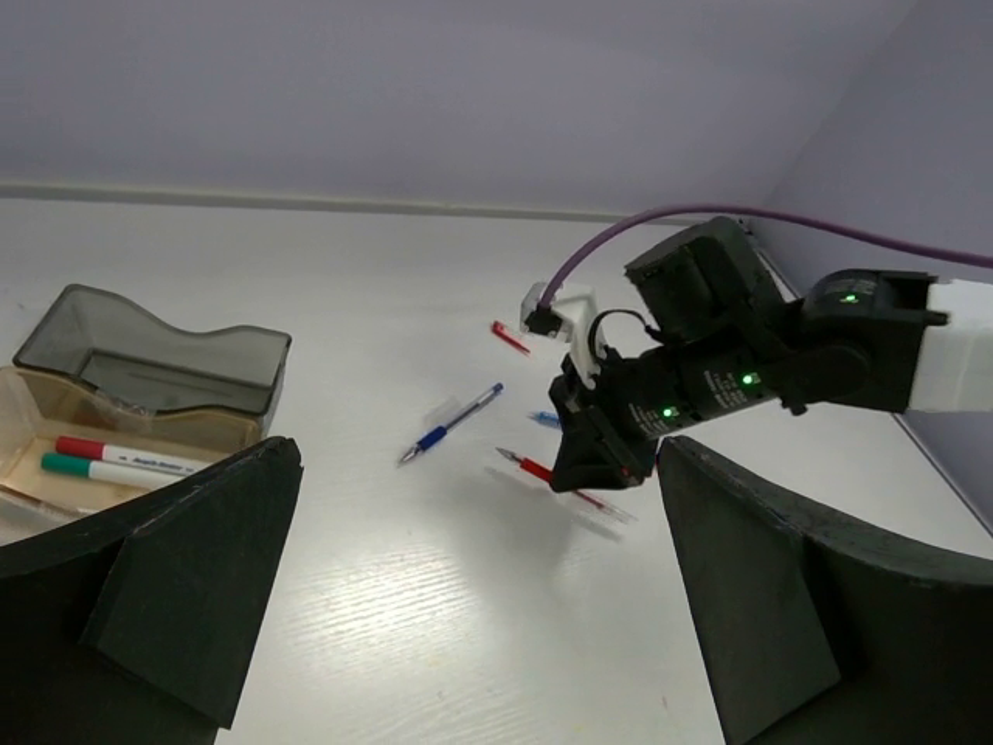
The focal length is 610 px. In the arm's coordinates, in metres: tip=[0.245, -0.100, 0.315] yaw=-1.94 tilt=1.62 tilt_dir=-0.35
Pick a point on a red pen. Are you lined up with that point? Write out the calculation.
Red pen: pixel (525, 464)
Spot straight below the gripper: (336, 731)
Offset right in the image ~ 0.125 m
Offset up in the image ~ 0.215 m
Image right, in the arm's axes = (cos(yaw), sin(yaw)) = (cos(-1.94), sin(-1.94)) = (-0.361, -0.933)
Image up, in the arm's axes = (-sin(yaw), cos(yaw)) = (0.933, -0.361)
Move = offset right * image right + offset up * image up = 0.125 * (-0.361, -0.933) + 0.215 * (0.933, -0.361) = (0.155, -0.194) m
Goal = tip + move = (0.245, -0.100) + (0.155, -0.194) = (0.400, -0.294) m
Distance to move = sqrt(0.155**2 + (-0.194)**2) = 0.248 m
Lined up (within 0.02 m)? 0.248 >= 0.02, so no
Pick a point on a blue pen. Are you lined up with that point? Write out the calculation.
Blue pen: pixel (436, 435)
Spot straight below the gripper: (336, 731)
Offset right in the image ~ 0.044 m
Offset up in the image ~ 0.226 m
Image right, in the arm's axes = (cos(yaw), sin(yaw)) = (cos(-1.94), sin(-1.94)) = (-0.361, -0.933)
Image up, in the arm's axes = (-sin(yaw), cos(yaw)) = (0.933, -0.361)
Move = offset right * image right + offset up * image up = 0.044 * (-0.361, -0.933) + 0.226 * (0.933, -0.361) = (0.195, -0.123) m
Goal = tip + move = (0.245, -0.100) + (0.195, -0.123) = (0.440, -0.223) m
Distance to move = sqrt(0.195**2 + (-0.123)**2) = 0.231 m
Lined up (within 0.02 m)? 0.231 >= 0.02, so no
